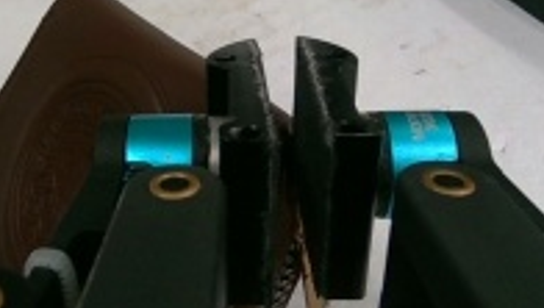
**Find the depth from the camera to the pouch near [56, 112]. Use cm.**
Approximately 14.1 centimetres

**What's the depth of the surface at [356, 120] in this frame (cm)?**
Approximately 8.8 centimetres

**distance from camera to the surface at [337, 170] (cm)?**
Approximately 8.7 centimetres

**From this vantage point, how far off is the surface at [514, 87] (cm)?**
Approximately 22.5 centimetres

